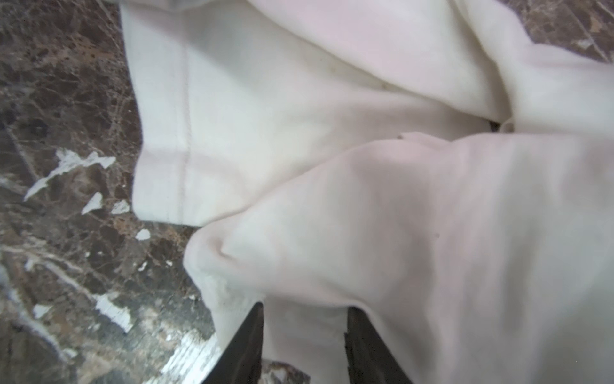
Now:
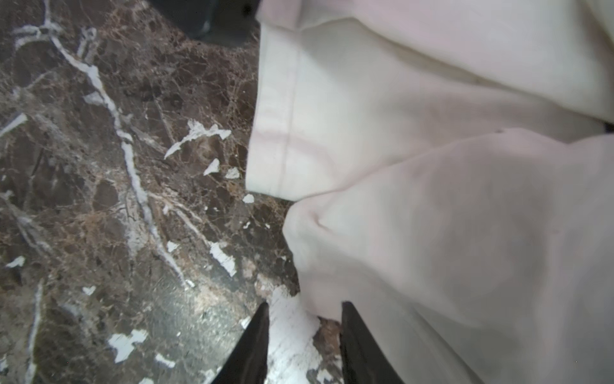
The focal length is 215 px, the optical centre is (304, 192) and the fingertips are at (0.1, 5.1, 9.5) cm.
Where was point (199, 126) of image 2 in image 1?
[72, 155]
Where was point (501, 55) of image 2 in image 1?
[394, 59]
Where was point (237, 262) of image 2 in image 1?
[133, 313]
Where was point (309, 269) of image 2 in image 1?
[220, 305]
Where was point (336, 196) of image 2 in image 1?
[238, 218]
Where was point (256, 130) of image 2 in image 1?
[145, 150]
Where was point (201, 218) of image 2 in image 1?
[81, 267]
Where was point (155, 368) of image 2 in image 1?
out of view
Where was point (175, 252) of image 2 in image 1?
[46, 317]
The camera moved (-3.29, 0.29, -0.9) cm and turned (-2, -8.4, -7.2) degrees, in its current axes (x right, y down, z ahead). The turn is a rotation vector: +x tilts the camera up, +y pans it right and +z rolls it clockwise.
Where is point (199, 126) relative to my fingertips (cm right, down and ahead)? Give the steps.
In image 1: (72, 155)
Lens distortion: small
Without the rotation = (72, 155) rotated by (2, 8.4, 7.2) degrees = (136, 129)
Parallax in x = 136 - 199 = -63 px
Pixels from centre = 136 - 304 = -168 px
Depth = (focal length * move right - pixels from centre * move ahead) / parallax = (215 * (-3.29) - (-168) * (-0.9)) / (-63) = (-707.35 - 151.2) / (-63) = -858.55 / (-63) = 13.6 cm
Right of the camera: about -6.6 cm
Down from the camera: about -3.9 cm
Offset = (right, down, depth) - fingertips = (-6.6, -3.9, 13.6) - (0.1, 5.1, 9.5) = (-6.7, -9.0, 4.1) cm
Between the fingers? no
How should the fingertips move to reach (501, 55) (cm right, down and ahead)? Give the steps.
In image 1: (394, 59)
Lens distortion: small
Without the rotation = (394, 59) rotated by (2, 8.4, 7.2) degrees = (455, 52)
Parallax in x = 455 - 501 = -46 px
Pixels from centre = 455 - 304 = 151 px
Depth = (focal length * move right - pixels from centre * move ahead) / parallax = (215 * (-3.29) - 151 * (-0.9)) / (-46) = (-707.35 - (-135.9)) / (-46) = -571.45 / (-46) = 12.4 cm
Right of the camera: about 11.4 cm
Down from the camera: about -7.4 cm
Offset = (right, down, depth) - fingertips = (11.4, -7.4, 12.4) - (0.1, 5.1, 9.5) = (11.3, -12.5, 2.9) cm
Between the fingers? no
